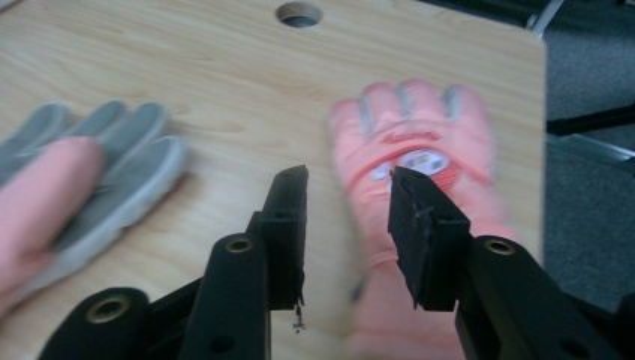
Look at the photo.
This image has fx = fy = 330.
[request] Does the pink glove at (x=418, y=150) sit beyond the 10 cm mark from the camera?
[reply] Yes.
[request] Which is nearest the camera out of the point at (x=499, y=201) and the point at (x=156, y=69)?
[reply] The point at (x=499, y=201) is closer to the camera.
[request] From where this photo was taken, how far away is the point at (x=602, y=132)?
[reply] 108.0 cm, roughly.
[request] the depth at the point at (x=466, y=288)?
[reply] Maybe 7.2 cm.
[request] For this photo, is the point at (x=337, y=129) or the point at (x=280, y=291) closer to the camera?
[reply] The point at (x=280, y=291) is closer.
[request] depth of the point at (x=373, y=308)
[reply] 14.8 cm, roughly.
